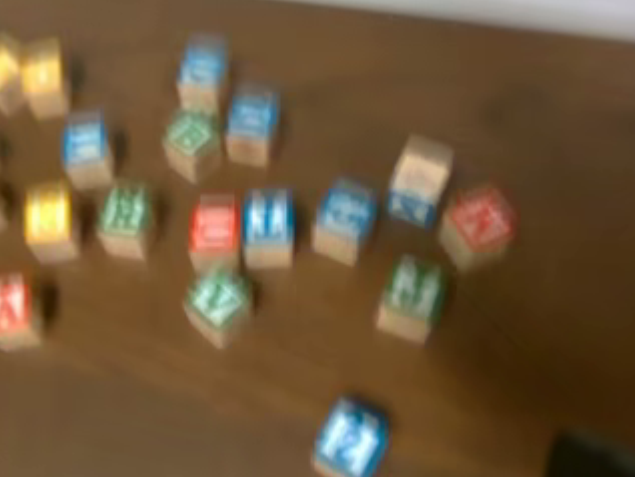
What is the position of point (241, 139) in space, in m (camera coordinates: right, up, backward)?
(-0.054, 0.069, -0.454)

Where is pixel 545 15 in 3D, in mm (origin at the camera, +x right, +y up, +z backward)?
(168, 169, -536)

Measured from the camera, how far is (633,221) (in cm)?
46.1

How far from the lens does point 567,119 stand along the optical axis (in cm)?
50.0

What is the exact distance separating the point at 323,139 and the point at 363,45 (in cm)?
9.8

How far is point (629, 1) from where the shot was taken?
0.51 metres

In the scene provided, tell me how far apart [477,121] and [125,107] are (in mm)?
264

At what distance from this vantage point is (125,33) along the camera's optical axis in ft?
1.77

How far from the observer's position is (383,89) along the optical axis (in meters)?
0.51

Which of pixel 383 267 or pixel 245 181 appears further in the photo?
pixel 245 181

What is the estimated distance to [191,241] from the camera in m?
0.41

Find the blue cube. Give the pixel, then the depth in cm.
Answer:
(349, 441), 35.3 cm

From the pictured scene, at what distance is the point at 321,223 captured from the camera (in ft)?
1.37

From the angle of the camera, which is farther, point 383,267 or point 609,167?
point 609,167

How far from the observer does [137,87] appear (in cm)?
51.1

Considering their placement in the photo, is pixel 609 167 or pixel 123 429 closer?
pixel 123 429

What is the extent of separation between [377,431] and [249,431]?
77mm

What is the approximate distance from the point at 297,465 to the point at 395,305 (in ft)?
0.36
